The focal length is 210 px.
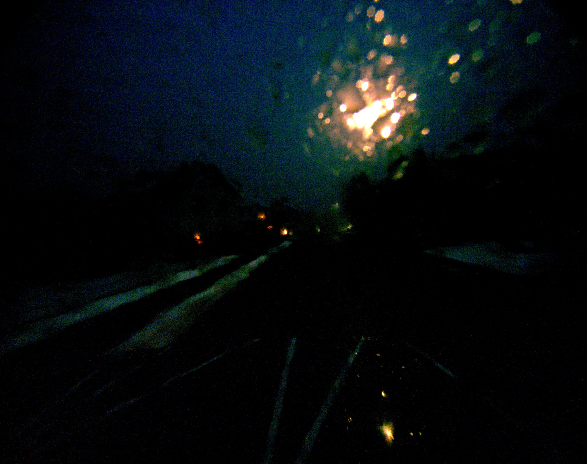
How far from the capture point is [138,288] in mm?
5609

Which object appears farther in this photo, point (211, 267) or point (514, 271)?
point (211, 267)

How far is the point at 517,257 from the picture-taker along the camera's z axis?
25.7 feet

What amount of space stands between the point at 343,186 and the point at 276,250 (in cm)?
3360

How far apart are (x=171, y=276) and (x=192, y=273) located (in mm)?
796

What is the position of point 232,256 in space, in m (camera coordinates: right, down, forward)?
(-3.77, 1.36, 12.57)

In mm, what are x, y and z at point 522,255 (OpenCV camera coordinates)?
(8681, 821, 7841)

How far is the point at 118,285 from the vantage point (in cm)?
738

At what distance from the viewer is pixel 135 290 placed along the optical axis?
5.77 meters

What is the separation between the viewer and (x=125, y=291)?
574cm

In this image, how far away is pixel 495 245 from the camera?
9.87m

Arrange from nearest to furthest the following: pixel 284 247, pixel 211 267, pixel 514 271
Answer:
1. pixel 514 271
2. pixel 211 267
3. pixel 284 247

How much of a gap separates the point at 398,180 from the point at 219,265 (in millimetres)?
27980

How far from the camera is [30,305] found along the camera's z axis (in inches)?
247

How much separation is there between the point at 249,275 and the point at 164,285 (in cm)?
277

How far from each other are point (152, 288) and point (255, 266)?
4278 mm

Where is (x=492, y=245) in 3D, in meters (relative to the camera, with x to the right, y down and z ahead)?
(9.52, 0.56, 9.93)

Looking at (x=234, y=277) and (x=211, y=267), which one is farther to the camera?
(x=211, y=267)

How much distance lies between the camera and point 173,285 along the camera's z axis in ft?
21.0

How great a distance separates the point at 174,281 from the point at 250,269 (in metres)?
2.95

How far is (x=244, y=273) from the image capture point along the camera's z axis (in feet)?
25.9

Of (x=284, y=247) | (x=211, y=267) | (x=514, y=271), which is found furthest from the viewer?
(x=284, y=247)
